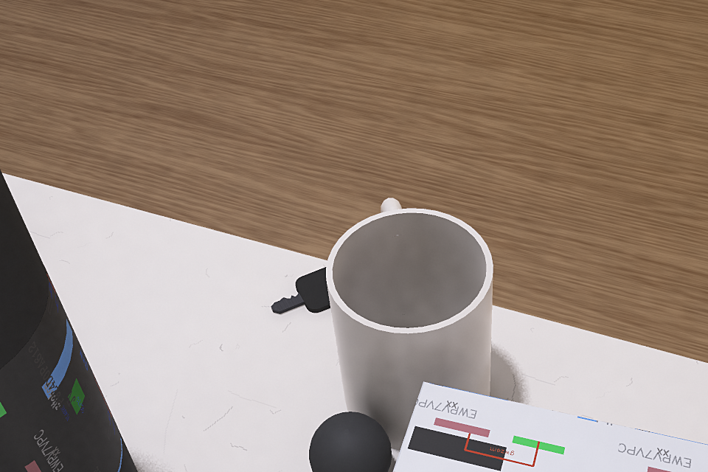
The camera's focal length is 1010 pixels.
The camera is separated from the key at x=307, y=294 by 57.8 centimetres.
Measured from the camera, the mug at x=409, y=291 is 52.9 centimetres away.
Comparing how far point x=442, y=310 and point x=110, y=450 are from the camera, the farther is point x=442, y=310.
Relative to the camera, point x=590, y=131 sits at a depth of 194.5 centimetres.
